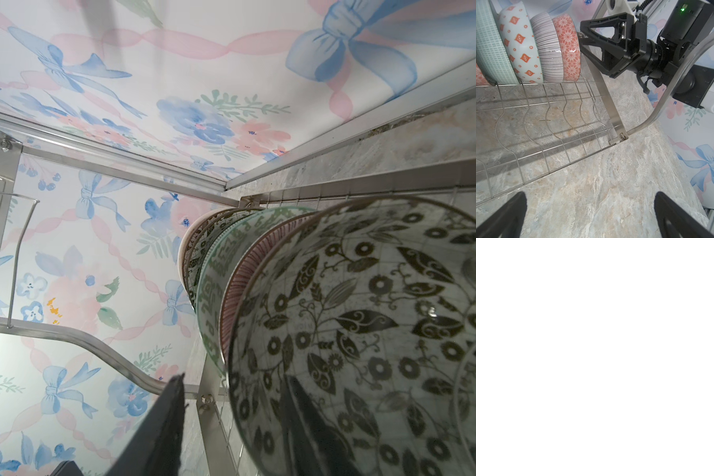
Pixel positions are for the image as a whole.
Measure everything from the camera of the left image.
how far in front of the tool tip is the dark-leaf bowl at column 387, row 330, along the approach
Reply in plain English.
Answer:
4.0 cm from the fingertips.
